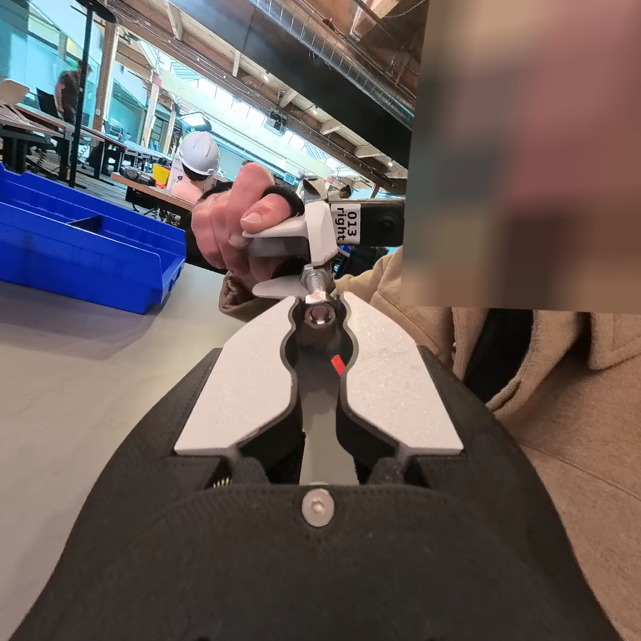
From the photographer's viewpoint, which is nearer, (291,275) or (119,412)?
(291,275)

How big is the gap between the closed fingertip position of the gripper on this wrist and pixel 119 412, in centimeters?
23.8

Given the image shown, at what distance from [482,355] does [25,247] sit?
0.549m

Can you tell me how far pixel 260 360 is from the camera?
87mm

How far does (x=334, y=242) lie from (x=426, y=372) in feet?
0.331

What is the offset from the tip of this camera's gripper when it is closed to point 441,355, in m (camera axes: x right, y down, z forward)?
(0.141, 0.051, 0.171)

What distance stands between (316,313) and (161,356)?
0.975 feet

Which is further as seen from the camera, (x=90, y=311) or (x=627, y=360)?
(x=90, y=311)

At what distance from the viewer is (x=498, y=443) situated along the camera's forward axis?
0.064 metres

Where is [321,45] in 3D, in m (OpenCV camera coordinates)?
(0.009, -3.036, 2.966)

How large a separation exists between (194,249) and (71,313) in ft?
5.038

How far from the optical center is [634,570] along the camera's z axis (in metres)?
0.143

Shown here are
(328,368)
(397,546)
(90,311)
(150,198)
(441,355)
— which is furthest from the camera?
(150,198)

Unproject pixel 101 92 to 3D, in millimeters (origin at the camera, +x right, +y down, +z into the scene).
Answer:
(-3917, -4073, 4814)

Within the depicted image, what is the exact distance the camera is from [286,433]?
0.232 ft

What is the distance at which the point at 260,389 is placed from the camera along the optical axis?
3.04 inches

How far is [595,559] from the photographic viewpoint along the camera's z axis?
0.153 metres

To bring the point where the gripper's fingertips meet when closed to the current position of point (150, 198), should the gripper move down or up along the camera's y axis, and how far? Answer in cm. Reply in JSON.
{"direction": "up", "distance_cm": 70.5}

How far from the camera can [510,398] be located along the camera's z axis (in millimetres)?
234

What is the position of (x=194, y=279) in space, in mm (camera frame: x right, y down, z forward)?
(-287, -93, 611)

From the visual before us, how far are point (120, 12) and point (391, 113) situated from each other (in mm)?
5568

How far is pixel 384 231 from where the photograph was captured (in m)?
0.263

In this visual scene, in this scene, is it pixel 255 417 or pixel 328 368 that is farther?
pixel 328 368

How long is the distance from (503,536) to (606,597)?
19.1 centimetres

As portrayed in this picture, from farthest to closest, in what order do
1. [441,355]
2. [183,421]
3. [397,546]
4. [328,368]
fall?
[328,368], [441,355], [183,421], [397,546]

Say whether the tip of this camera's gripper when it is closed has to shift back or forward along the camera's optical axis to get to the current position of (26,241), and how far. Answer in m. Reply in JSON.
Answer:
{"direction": "forward", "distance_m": 0.180}

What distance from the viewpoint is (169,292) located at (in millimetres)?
505
